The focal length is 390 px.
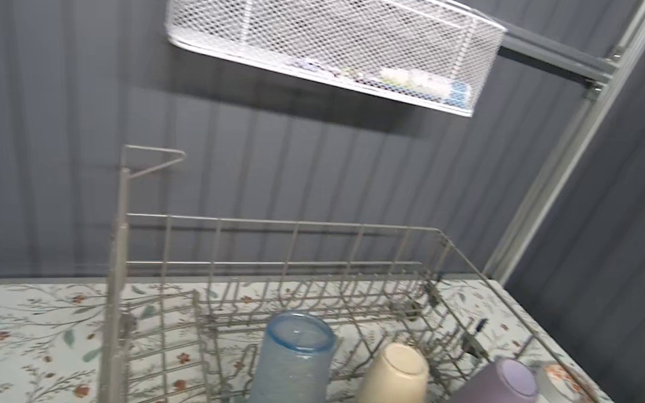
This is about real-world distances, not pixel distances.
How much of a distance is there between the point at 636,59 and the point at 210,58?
752 millimetres

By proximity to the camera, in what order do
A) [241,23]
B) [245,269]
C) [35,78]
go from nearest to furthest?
[241,23] → [35,78] → [245,269]

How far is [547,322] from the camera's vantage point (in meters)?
0.84

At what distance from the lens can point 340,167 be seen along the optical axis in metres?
0.67

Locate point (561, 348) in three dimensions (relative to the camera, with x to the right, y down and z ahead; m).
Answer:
(0.473, 0.274, 0.758)

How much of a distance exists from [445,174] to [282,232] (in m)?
0.33

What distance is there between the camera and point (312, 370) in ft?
1.10

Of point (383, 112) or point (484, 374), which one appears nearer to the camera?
point (484, 374)

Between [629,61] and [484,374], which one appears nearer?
[484,374]

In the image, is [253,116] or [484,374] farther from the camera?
[253,116]

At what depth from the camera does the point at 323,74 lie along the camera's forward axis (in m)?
0.46

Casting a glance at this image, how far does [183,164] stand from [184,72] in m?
0.12

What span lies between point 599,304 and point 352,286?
0.48 m

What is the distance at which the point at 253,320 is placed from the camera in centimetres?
58.6

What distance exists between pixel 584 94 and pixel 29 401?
99.6 cm

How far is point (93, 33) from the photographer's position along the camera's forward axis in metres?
0.47

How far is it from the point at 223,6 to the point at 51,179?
1.091 feet

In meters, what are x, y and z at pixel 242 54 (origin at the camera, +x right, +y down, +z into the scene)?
(-0.081, -0.138, 0.410)

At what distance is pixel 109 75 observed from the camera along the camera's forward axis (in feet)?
1.61

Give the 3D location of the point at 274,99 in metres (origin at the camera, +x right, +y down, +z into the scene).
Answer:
(-0.070, -0.135, 0.578)

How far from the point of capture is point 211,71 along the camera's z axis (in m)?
0.53

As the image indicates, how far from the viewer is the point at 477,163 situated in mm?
778

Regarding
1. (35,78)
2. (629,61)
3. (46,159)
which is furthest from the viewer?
(629,61)
